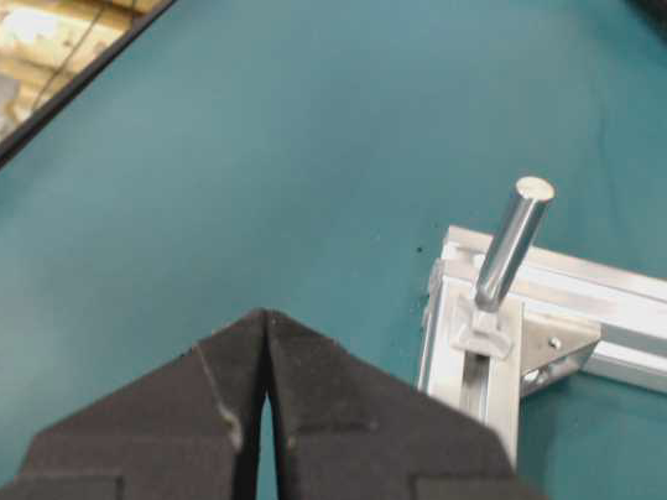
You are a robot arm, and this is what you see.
How wide is the corner pin at (512,254) from the gripper's point of view? Report lengths in metres. Answer in JSON. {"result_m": 0.011}
Along the viewing direction, how far away is the corner pin at (512,254)? Report lengths in metres. Answer in JSON. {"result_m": 0.257}
Longest side of the corner pin at (512,254) — how long? Report lengths in metres. Answer in JSON. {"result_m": 0.049}
